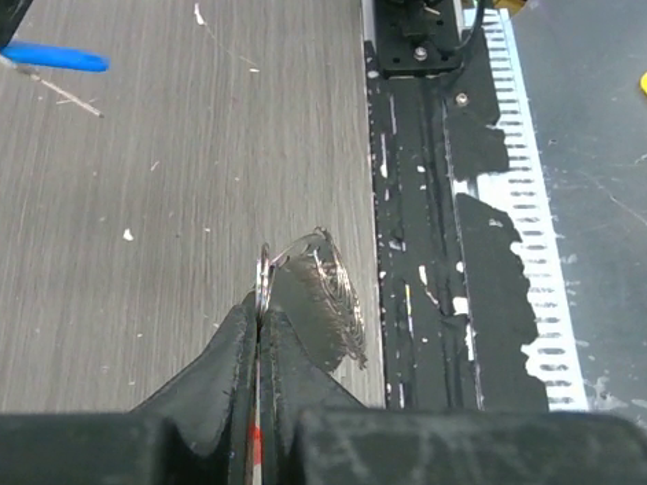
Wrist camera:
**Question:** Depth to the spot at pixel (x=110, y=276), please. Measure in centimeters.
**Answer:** Roughly 43.6 cm.

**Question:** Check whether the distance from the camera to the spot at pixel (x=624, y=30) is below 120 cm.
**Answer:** Yes.

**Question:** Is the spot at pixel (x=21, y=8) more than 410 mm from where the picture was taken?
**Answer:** No.

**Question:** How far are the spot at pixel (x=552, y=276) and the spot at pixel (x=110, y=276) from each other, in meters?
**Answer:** Roughly 0.321 m.

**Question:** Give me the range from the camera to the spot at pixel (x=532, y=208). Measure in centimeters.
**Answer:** Roughly 45.7 cm.

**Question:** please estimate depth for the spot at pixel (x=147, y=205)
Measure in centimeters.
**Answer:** Roughly 46.2 cm.

